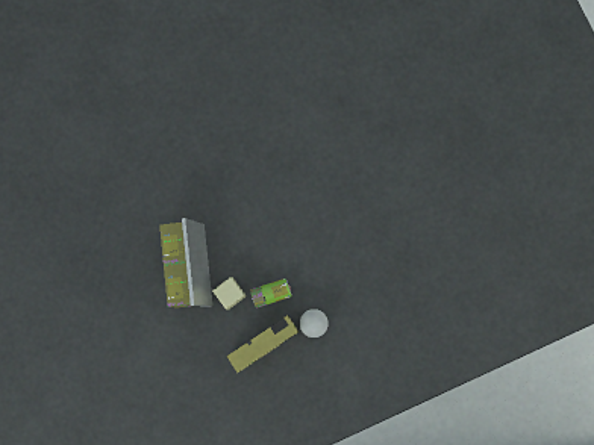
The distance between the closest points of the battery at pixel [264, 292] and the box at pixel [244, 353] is 2.3 cm.
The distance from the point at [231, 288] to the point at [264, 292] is 4.4 cm.
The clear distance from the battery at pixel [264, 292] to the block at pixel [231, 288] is 0.8 cm.
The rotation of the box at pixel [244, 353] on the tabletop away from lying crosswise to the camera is 33 degrees.
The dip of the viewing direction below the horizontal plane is 82 degrees.
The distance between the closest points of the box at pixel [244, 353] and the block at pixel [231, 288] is 5.2 cm.
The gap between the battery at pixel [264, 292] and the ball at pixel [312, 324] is 2.8 cm.
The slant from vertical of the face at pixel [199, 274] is 12 degrees.
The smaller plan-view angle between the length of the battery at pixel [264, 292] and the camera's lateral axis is 18 degrees.
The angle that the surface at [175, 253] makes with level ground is 0 degrees.
